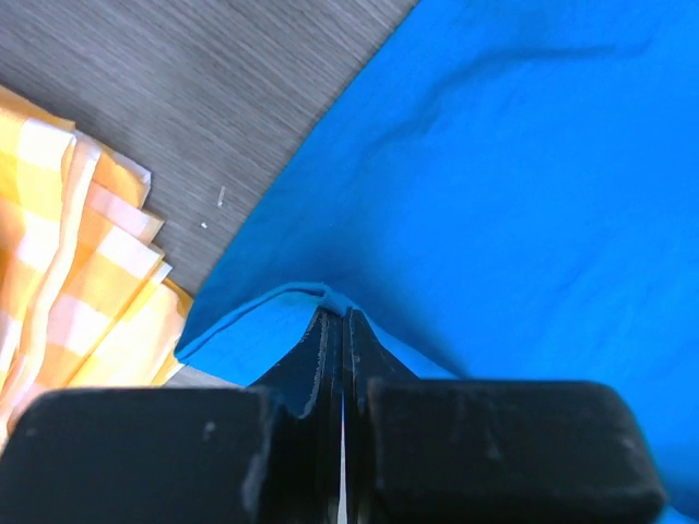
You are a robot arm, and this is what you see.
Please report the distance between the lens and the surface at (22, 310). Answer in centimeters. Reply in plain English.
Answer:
Seen from the camera, the surface at (22, 310) lies at a depth of 19.0 cm.
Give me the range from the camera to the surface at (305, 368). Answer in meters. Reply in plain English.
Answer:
The surface at (305, 368) has a depth from the camera of 0.089 m.
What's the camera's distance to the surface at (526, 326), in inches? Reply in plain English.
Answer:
The camera sees the surface at (526, 326) at a depth of 10.7 in.
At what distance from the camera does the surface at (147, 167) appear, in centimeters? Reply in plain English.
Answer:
The distance from the camera to the surface at (147, 167) is 20.6 cm.
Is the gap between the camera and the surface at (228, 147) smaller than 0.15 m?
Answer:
no
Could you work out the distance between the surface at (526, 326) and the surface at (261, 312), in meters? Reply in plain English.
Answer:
In the real scene, the surface at (526, 326) and the surface at (261, 312) are separated by 0.166 m, point to point.
